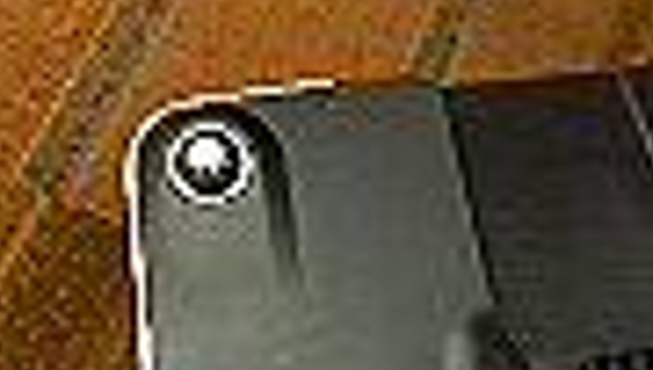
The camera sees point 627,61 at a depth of 32.1 inches.
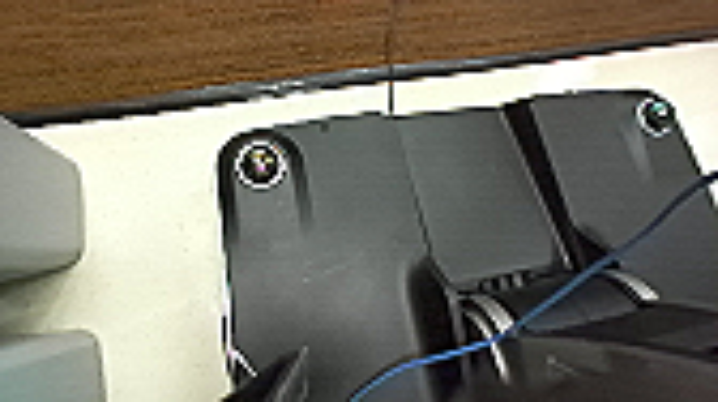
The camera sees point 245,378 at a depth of 14.9 inches.
